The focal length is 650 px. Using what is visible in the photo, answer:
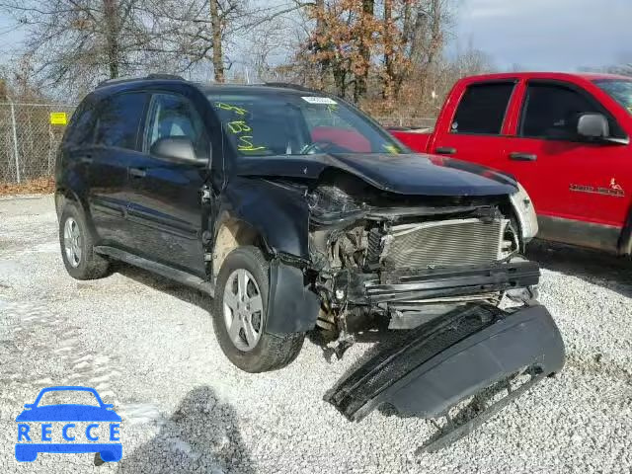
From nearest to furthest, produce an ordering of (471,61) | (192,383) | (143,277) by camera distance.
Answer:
(192,383) → (143,277) → (471,61)

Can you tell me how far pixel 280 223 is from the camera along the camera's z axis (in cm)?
373

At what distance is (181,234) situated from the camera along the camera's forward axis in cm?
474

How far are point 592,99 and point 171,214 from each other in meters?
3.95

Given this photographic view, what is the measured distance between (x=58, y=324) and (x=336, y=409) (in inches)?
101

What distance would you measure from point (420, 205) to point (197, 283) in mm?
1765

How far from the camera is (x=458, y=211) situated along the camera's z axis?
3.81 metres

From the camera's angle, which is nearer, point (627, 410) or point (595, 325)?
point (627, 410)

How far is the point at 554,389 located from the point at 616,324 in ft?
4.84

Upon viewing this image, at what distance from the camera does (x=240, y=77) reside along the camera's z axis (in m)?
19.9

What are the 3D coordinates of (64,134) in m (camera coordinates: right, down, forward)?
(-2.61, -1.06, 6.79)

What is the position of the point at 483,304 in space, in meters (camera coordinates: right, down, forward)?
(1.01, 0.41, 3.96)

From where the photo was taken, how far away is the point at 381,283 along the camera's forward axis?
350 cm

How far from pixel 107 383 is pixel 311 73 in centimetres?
1901

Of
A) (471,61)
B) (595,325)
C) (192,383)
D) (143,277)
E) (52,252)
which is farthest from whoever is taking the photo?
(471,61)

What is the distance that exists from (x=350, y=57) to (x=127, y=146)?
16.6m

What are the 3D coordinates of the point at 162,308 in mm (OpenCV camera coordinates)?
(-1284, 599, 5469)

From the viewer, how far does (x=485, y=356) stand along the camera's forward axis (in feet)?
11.3

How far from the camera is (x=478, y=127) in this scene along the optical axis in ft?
22.6

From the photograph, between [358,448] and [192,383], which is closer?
[358,448]

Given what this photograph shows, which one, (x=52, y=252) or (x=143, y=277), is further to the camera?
(x=52, y=252)

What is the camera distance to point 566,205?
19.7 ft

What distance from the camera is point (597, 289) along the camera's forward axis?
586 cm
